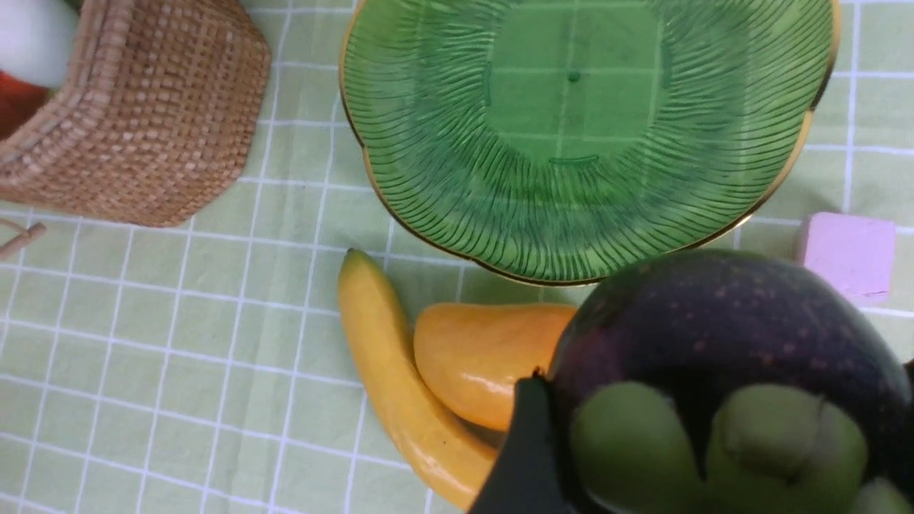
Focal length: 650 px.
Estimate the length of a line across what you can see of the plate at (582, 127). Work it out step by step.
True size ≈ 22.7 cm
Edge pixels: (360, 142), (802, 142)
Apparent size = 802 - 360 = 442 px
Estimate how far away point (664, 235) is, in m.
0.325
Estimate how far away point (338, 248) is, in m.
0.412
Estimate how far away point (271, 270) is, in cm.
42.4
